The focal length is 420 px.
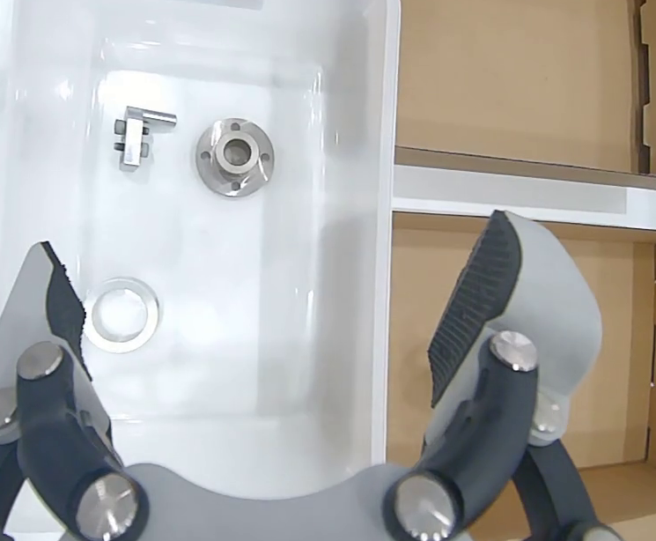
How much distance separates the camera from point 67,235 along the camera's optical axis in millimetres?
272

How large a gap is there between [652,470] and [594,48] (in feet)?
1.207

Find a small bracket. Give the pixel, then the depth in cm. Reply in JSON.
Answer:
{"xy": [142, 131], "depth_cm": 26.7}

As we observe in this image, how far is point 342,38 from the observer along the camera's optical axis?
0.269 meters

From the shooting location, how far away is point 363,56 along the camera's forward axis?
0.241 meters

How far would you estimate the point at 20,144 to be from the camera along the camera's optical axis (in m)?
0.201

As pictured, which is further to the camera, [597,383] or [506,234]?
[597,383]

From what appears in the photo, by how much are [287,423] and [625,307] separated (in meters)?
0.311

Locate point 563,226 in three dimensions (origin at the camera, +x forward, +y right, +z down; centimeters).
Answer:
(34.6, 18.5, -3.3)

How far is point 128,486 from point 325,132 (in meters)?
0.277

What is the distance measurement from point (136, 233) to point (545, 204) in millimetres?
330

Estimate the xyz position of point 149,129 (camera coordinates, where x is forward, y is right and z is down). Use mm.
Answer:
(274, -124, -93)

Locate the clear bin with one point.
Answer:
(283, 351)

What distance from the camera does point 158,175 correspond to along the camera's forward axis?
0.933 ft

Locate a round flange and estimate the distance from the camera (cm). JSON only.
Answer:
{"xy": [234, 158], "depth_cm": 29.1}

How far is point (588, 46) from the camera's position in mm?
362

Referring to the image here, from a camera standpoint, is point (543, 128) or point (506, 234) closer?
point (506, 234)

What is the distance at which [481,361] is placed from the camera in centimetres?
8.5

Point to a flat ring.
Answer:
(123, 314)

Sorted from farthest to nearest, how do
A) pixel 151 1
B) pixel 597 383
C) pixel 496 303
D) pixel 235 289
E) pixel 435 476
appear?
pixel 597 383 > pixel 235 289 > pixel 151 1 > pixel 496 303 > pixel 435 476

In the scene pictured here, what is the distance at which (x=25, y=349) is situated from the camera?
87 mm
